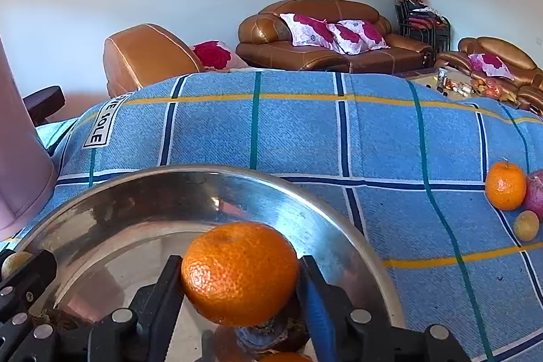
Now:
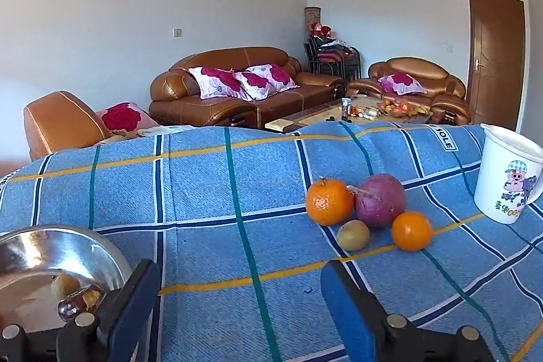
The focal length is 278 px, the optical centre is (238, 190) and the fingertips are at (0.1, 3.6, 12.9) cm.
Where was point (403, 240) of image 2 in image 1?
out of view
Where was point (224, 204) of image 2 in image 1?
[412, 167]
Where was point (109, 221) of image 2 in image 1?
[280, 166]
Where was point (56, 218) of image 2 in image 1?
[198, 155]
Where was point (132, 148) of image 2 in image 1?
[306, 82]
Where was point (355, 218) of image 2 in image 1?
[529, 208]
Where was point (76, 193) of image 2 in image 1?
[231, 126]
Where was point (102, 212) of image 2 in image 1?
[269, 154]
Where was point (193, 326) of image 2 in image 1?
[416, 312]
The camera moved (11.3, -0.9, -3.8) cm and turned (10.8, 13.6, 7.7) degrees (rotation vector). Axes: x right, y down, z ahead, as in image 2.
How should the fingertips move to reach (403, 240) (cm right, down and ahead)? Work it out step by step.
Same point in image 1: out of view, so can't triangulate
Depth by eye ~ 20.6 cm
Right of the camera ~ 14.2 cm
Down from the camera ~ 4.3 cm
From the fingertips = (right, down, depth) - fingertips = (14.2, 4.3, 20.6) - (0.1, 3.6, 12.9) = (14.1, 0.7, 7.7) cm
Between the fingers? no
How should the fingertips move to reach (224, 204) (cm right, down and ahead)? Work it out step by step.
Same point in image 1: (412, 167)
Lens distortion: too large to triangulate
Depth by eye ~ 27.8 cm
Right of the camera = (x - centre x) * depth / focal length = (224 - 238) * 27.8 / 278 = -1.4 cm
Down from the camera = (y - centre y) * depth / focal length = (204 - 190) * 27.8 / 278 = 1.4 cm
From the fingertips = (right, down, depth) - fingertips = (-1.4, 1.4, 27.8) - (0.1, 3.6, 12.9) = (-1.5, -2.2, 14.9) cm
Between the fingers? no
